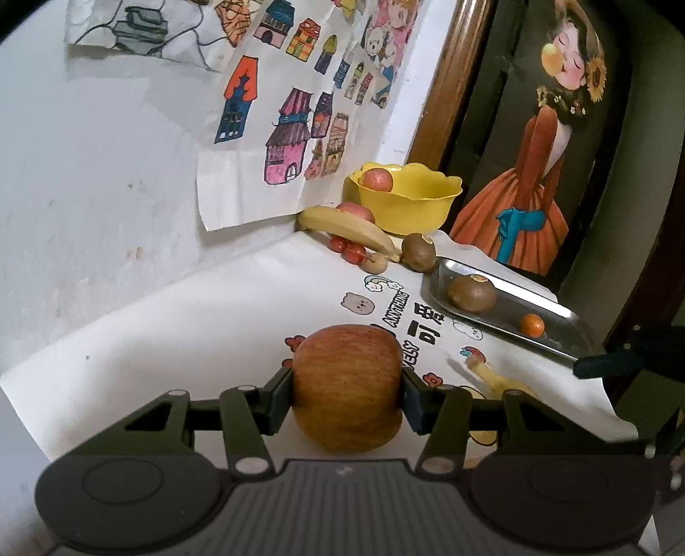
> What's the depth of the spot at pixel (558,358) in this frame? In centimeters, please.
35.1 centimeters
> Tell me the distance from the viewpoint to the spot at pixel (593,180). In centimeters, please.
101.0 centimeters
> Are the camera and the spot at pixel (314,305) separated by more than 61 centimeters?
no
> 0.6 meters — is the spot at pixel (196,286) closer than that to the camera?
yes
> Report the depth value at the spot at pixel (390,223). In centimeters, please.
56.2 centimeters
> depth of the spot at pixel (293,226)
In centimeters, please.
42.5 centimeters
